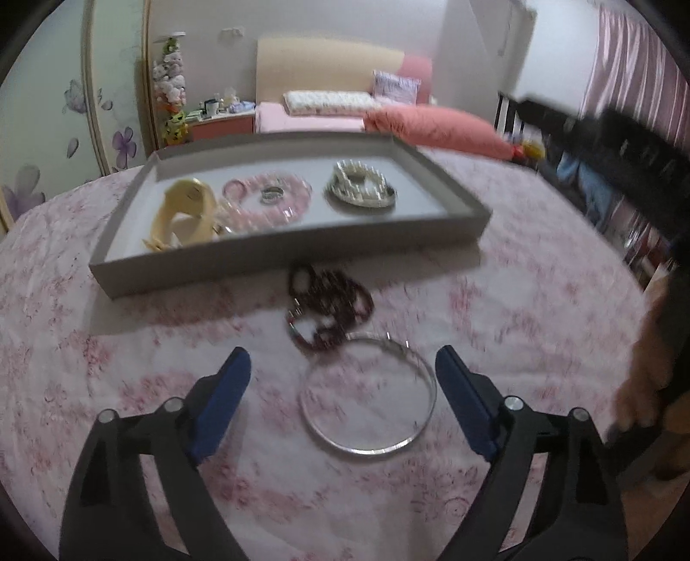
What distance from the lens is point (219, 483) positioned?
86 millimetres

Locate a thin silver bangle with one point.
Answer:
[369,395]

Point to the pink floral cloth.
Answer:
(108, 345)

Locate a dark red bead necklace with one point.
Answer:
(327, 306)

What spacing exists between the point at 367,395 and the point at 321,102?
1815mm

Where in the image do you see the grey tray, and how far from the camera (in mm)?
(280, 255), 168 mm

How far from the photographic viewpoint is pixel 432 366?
0.472 feet

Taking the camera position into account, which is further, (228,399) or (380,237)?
(380,237)

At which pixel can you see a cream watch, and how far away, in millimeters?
[189,209], 194 millimeters

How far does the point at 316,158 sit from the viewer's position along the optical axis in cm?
31.1

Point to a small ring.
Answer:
(272,195)

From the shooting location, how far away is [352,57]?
59.73 inches

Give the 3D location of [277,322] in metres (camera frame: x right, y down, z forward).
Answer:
(-0.039, 0.024, 0.151)

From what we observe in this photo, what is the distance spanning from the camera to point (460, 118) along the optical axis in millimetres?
1076

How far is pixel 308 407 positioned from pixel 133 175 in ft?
1.254

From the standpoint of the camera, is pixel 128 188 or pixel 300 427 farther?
pixel 128 188

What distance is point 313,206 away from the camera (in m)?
0.233

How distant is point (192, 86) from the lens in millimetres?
1349

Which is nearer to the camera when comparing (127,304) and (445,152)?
(127,304)

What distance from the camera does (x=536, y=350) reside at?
0.155 metres

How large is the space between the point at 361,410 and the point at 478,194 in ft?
1.037

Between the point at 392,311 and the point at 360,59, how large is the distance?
224.0cm

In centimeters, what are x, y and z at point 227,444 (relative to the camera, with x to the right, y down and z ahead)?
(-5.6, 7.8, 10.1)
